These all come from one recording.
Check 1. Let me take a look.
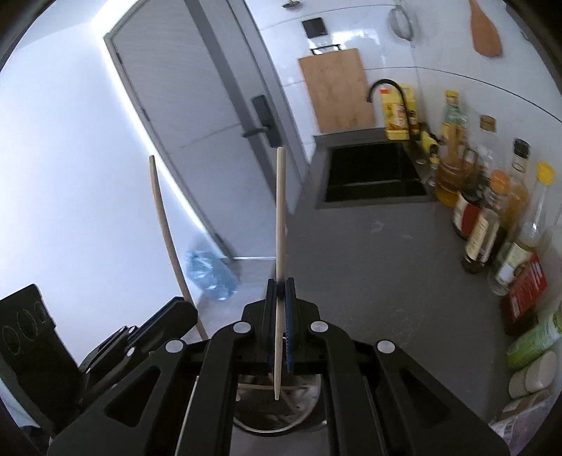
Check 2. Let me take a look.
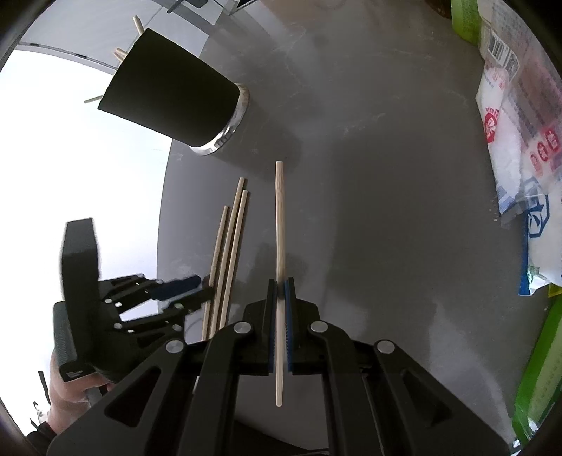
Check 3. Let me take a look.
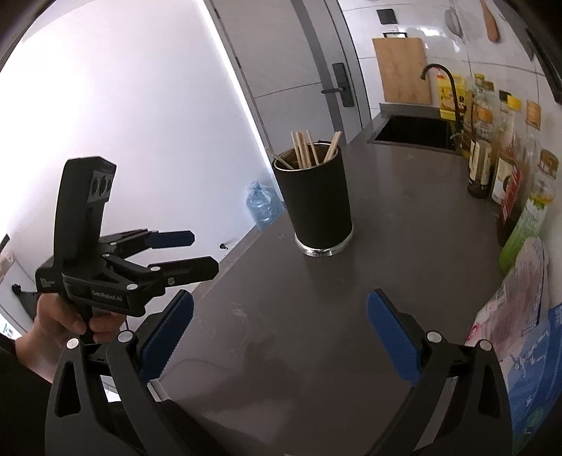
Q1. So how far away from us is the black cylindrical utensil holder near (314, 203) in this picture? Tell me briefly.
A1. It's 309 mm away.

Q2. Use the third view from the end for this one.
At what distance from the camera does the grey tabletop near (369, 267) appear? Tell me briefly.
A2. Roughly 398 mm from the viewpoint.

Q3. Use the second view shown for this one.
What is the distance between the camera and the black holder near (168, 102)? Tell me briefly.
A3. The camera is 172 mm from the black holder near (168, 102).

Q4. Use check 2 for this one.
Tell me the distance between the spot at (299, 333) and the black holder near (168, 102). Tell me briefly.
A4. Around 233 mm.

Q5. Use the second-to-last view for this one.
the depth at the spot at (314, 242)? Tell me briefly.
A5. 171 mm from the camera.

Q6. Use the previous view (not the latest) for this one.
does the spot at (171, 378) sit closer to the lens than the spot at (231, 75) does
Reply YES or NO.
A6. YES

